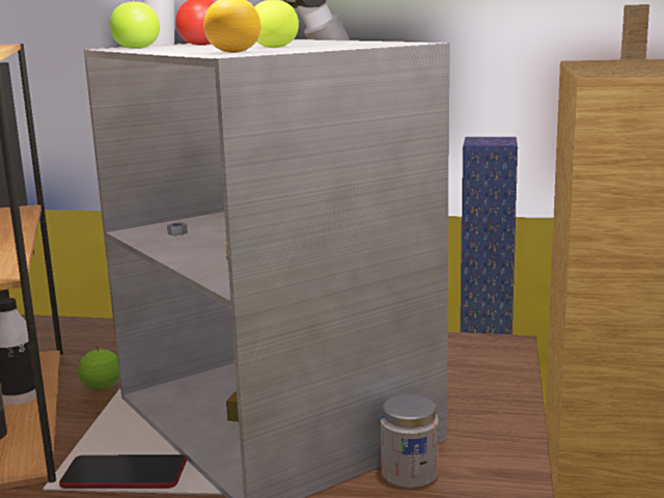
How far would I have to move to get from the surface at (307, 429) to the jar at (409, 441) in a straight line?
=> Approx. 12.9 centimetres
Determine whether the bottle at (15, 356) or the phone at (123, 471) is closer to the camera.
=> The phone
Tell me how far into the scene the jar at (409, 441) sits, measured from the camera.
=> Approx. 105.3 centimetres
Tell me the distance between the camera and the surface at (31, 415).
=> Approx. 128.5 centimetres
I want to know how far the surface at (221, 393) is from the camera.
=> Approx. 133.6 centimetres
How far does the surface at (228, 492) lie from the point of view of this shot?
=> Approx. 106.2 centimetres
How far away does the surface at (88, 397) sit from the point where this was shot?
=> Approx. 136.3 centimetres
